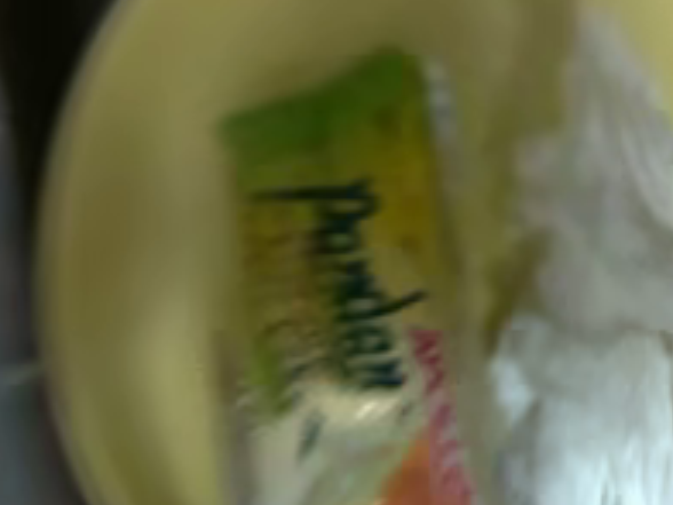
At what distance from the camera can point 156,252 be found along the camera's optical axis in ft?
0.70

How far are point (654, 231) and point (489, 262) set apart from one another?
0.095ft

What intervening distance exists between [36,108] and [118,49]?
2.8 centimetres

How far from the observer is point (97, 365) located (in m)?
0.20

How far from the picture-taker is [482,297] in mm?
190

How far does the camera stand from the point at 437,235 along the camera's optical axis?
196 mm

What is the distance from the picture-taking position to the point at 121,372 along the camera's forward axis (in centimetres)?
20.5

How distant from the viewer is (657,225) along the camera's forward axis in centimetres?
18.8

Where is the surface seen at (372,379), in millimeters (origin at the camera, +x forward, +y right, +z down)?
(190, 7, 21)

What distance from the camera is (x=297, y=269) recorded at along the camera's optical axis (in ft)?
0.66

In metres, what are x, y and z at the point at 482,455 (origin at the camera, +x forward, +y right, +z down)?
(0.182, 0.024, 0.033)

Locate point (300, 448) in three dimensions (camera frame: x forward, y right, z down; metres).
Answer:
(0.191, -0.005, 0.032)

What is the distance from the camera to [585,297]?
185mm

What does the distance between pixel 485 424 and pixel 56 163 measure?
8.5 cm

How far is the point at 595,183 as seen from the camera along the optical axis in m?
0.19
